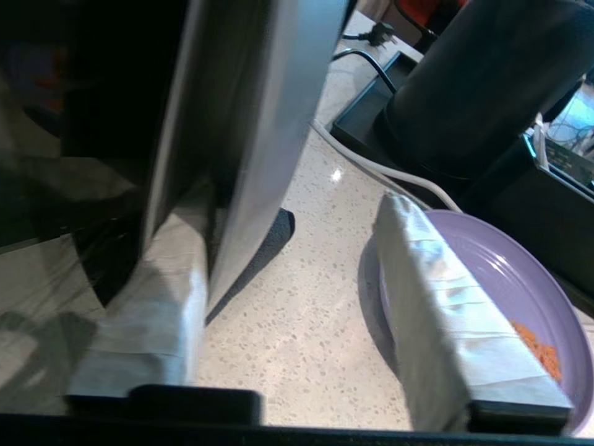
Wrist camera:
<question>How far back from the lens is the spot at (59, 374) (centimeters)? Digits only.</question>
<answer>19.4</answer>
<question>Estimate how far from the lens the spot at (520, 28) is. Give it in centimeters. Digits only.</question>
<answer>32.6</answer>
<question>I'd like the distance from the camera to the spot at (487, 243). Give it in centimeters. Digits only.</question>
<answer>38.1</answer>
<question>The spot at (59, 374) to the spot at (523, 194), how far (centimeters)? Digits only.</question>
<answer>39.7</answer>
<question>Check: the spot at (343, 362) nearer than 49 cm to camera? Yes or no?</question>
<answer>Yes</answer>
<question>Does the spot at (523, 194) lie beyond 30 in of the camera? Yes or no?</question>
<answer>No</answer>
